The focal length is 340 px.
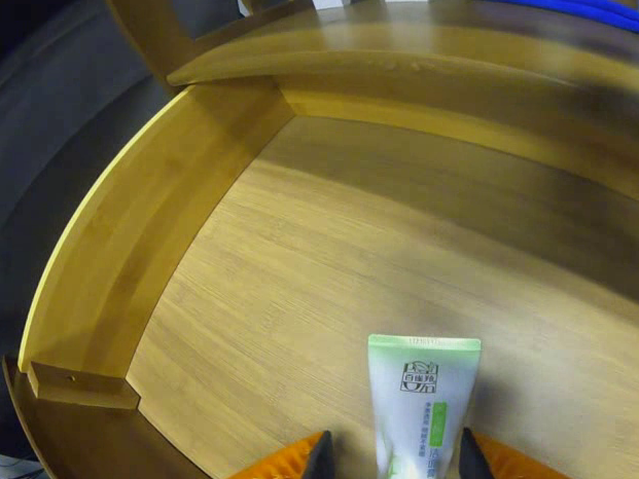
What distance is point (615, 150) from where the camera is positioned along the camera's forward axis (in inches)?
5.32

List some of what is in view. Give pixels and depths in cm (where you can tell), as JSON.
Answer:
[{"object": "wooden desk", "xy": [434, 35]}, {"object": "open wooden drawer", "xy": [311, 261], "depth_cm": 20.8}]

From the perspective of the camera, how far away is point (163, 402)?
0.195 meters

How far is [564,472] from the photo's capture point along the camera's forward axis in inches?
3.52

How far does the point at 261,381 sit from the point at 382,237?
120 millimetres

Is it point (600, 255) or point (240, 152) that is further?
point (240, 152)

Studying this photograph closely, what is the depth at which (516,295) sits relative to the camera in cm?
15.1

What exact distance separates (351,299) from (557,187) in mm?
155

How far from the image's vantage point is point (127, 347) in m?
0.220

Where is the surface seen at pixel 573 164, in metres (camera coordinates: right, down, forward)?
(0.155, -0.066, 0.169)

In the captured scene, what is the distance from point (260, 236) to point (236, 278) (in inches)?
1.42

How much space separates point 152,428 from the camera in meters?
0.184

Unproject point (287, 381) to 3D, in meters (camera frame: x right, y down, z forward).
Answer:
(-0.021, 0.088, 0.170)

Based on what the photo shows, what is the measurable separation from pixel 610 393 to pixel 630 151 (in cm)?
15.9

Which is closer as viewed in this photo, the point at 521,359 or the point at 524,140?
the point at 521,359

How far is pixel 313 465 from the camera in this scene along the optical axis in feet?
0.334

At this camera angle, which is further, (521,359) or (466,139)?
(466,139)

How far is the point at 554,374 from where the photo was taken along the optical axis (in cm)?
12.1
